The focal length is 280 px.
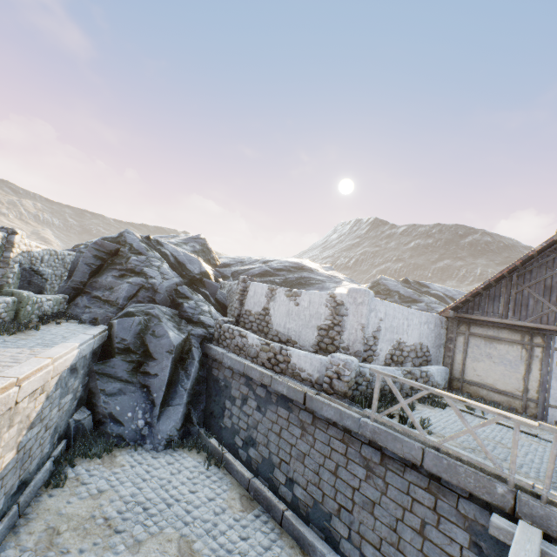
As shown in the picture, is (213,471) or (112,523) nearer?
(112,523)

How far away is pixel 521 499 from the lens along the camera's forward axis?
450 cm

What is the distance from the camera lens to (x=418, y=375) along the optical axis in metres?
9.55

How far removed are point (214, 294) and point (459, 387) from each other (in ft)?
37.8

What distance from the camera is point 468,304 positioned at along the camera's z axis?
10.5 metres

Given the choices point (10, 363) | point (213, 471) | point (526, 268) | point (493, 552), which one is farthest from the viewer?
point (526, 268)

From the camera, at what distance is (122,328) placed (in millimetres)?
10625

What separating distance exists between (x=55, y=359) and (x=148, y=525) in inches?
176

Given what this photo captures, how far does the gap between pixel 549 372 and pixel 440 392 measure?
6212 millimetres

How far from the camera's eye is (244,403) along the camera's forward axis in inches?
381

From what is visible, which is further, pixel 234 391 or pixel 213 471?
pixel 234 391

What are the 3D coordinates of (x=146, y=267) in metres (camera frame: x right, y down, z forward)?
(-6.20, -0.51, 13.09)

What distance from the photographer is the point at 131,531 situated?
20.6 feet

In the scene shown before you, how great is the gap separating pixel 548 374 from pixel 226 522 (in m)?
10.5

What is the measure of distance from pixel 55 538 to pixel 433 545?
7.61 meters

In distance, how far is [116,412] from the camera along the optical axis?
9578 millimetres

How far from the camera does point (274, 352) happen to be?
9570mm

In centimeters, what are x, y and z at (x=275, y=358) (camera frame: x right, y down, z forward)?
(-10, 271, 948)

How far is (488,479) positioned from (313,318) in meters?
5.91

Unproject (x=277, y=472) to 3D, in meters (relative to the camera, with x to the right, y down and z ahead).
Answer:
(-0.04, 5.50, 7.91)

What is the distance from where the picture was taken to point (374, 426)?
636 centimetres

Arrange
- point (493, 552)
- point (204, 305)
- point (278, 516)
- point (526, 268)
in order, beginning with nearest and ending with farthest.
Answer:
point (493, 552), point (278, 516), point (526, 268), point (204, 305)

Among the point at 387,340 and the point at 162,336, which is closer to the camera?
the point at 387,340
